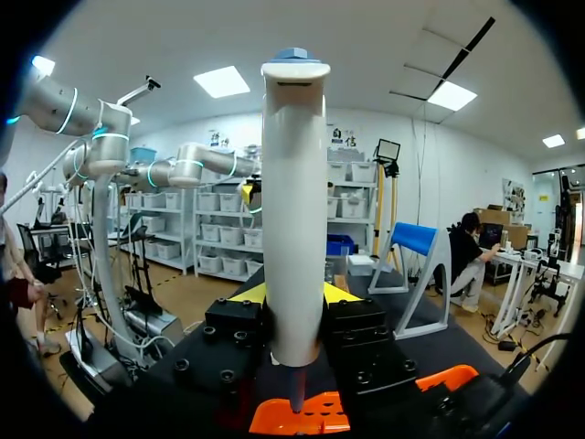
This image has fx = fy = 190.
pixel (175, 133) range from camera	119.3 in
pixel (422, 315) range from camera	16.7 in
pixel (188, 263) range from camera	102.3 in
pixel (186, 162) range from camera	26.5 in
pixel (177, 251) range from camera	110.7 in
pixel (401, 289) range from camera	23.9 in
